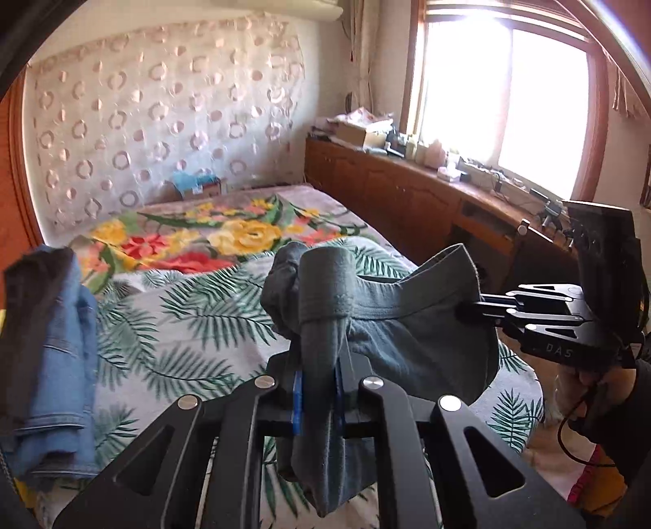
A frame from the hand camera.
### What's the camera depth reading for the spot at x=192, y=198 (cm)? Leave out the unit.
152

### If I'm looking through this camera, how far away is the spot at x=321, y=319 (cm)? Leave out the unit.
10

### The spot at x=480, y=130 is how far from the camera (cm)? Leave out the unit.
123

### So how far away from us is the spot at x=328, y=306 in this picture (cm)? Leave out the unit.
10

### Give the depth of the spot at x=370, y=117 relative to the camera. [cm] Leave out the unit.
169

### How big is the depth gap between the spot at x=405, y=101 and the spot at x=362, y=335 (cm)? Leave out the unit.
136

